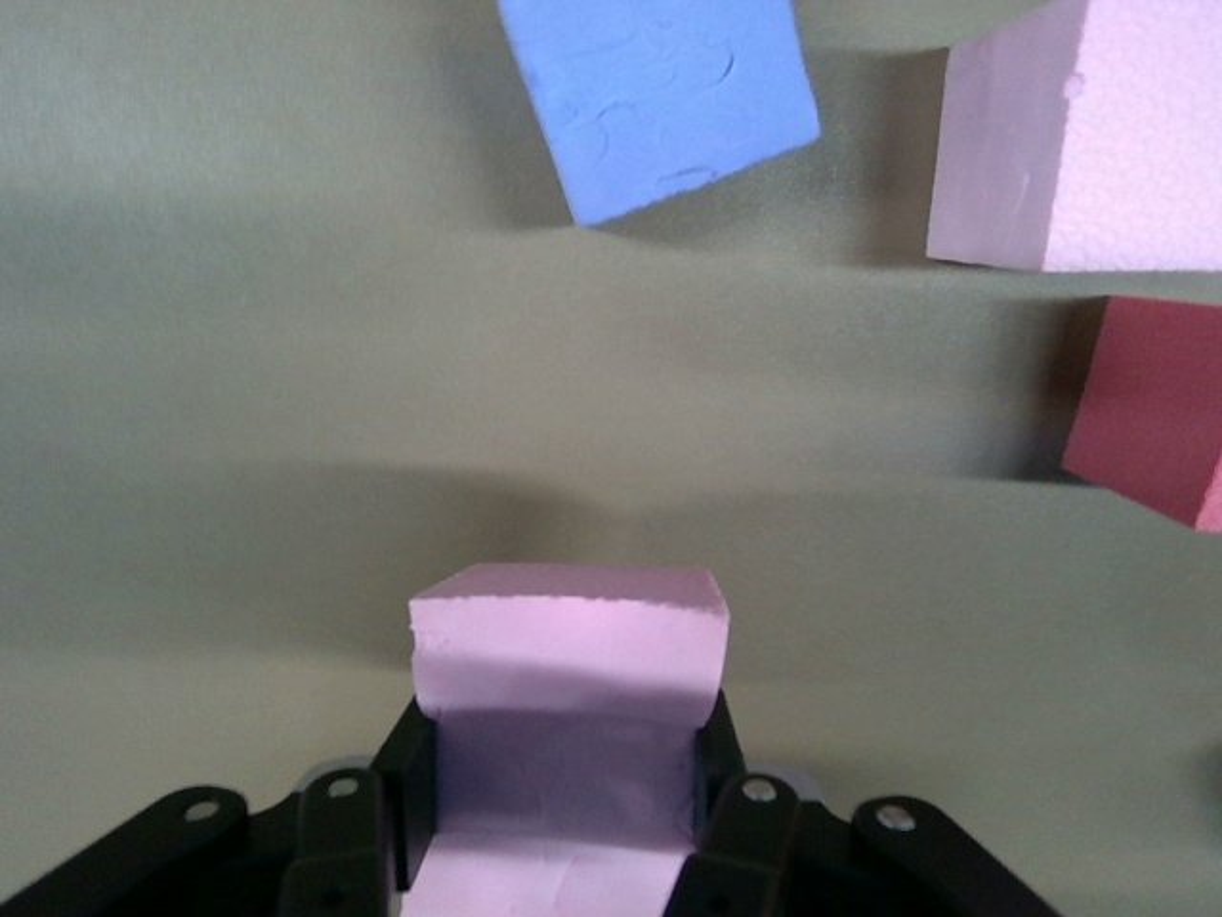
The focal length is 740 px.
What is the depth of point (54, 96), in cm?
20.4
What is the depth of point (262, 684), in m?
0.265
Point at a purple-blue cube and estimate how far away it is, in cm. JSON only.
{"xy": [663, 96], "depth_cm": 16.2}
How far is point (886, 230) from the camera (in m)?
0.228
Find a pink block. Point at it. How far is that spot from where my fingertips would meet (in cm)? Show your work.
Where the fingertips would meet: at (570, 747), depth ≈ 16.4 cm
Pink block: at (1148, 428), depth ≈ 21.9 cm
Ahead = object depth − fingertip depth = 21.9 − 16.4 = 5.5 cm
Right of the fingertips ≈ 16.9 cm
Down from the fingertips ≈ -7.4 cm
Straight-line distance = √(ahead² + right² + down²) = √(5.5² + 16.9² + (-7.4)²) = 19.3 cm
